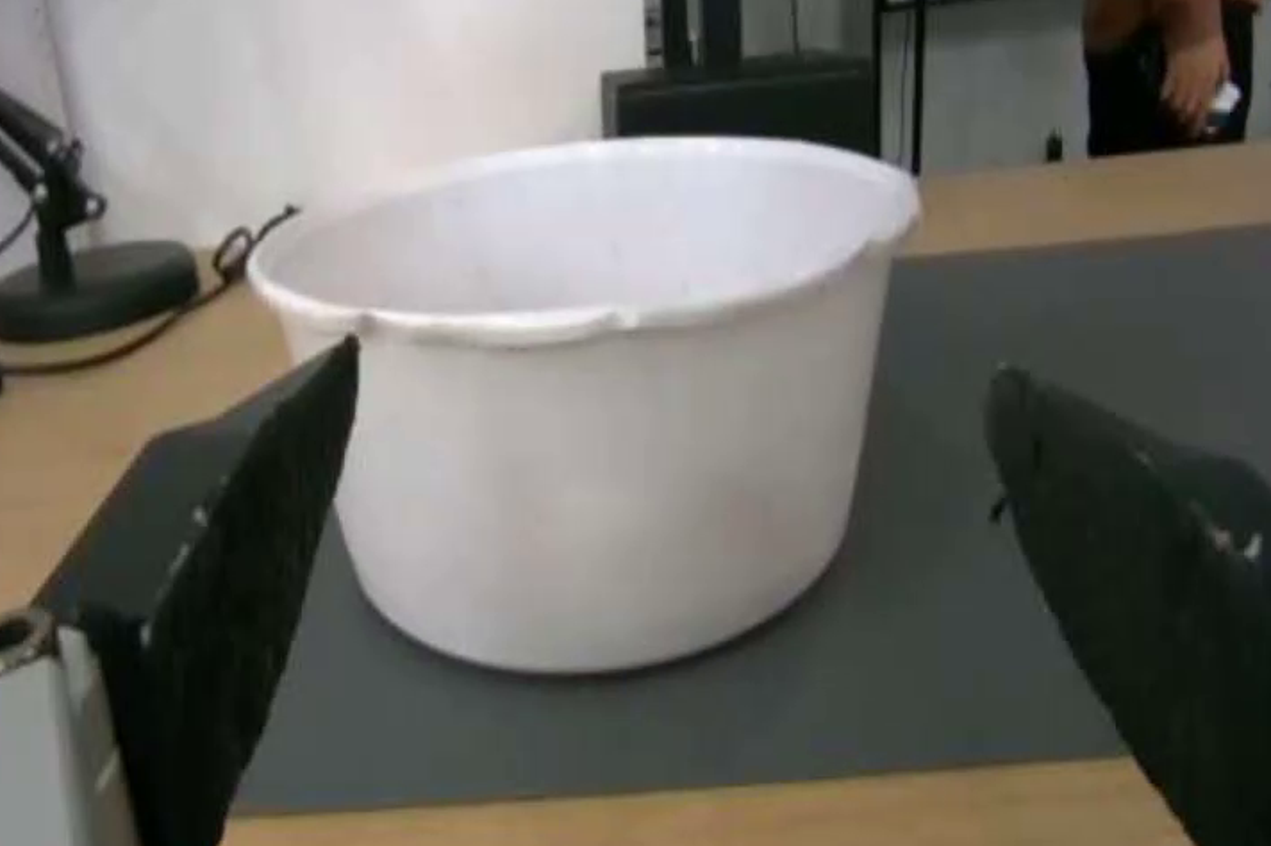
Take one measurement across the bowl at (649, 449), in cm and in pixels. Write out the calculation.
Physical size ≈ 21.6 cm
Edge pixels: (555, 147), (711, 648)
Size in pixels = √((711 − 555)² + (648 − 147)²) = 525 px
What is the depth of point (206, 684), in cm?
8.8
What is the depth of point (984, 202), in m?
0.691
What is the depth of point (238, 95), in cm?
78.9
